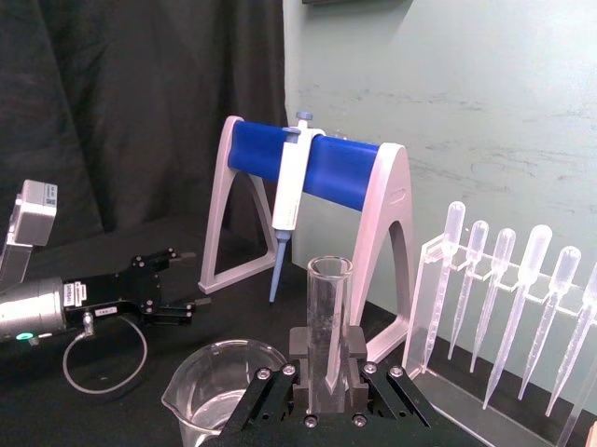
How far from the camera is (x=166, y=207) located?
0.878 m

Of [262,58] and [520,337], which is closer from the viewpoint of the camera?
[520,337]

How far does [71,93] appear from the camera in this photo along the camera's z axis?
679 millimetres

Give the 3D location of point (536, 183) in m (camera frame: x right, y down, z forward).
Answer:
(0.416, -0.070, 0.634)

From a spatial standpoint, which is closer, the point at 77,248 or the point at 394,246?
the point at 394,246

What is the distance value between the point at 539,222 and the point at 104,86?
33.77 inches

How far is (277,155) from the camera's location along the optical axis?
1.540 feet

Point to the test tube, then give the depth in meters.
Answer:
(329, 299), 0.137 meters

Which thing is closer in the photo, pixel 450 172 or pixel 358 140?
pixel 450 172

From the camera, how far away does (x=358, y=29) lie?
777mm

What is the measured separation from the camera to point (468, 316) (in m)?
0.804

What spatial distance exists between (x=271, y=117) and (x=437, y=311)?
70.1 centimetres

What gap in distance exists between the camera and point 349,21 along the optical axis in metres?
0.788

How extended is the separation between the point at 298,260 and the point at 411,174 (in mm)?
492

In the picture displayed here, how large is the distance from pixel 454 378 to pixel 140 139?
2.409 ft

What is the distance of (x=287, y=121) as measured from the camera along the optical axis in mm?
992

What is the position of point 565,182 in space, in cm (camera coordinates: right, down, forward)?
(44.4, -6.8, 60.3)

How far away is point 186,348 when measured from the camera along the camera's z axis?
0.484 m
